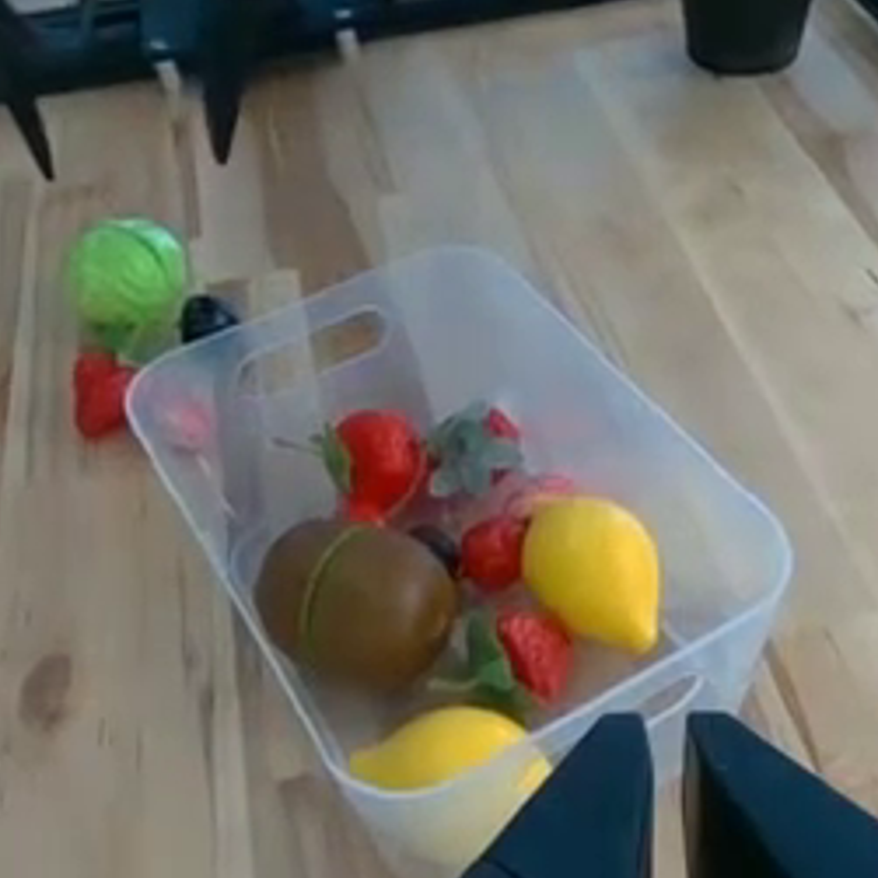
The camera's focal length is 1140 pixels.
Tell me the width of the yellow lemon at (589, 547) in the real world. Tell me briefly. 3.9 centimeters
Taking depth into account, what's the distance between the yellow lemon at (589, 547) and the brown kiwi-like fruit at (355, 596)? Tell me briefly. It's about 7.7 centimeters.
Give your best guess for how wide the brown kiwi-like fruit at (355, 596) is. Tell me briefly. 6.7 centimeters or so.
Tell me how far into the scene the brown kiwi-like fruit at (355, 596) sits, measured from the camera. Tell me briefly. I'd say 35.4 centimeters.
